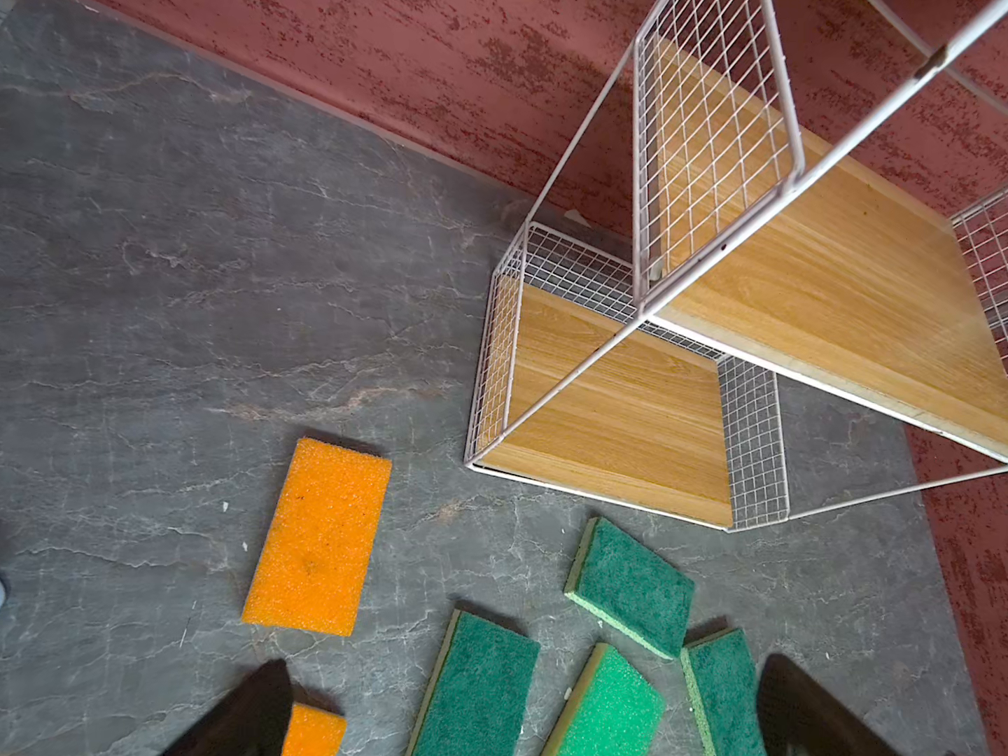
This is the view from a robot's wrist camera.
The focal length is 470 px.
<question>In a horizontally flipped copy of this image, which side of the orange sponge seen at (321, 535) would the dark green sponge seen at (624, 585) be on, left or right?</question>
<answer>Left.</answer>
<question>Sweeping the orange sponge seen at (321, 535) closer to the dark green sponge seen at (624, 585): fingers go on which side of the orange sponge seen at (321, 535), left or right, in the camera view?</question>
<answer>Left.</answer>
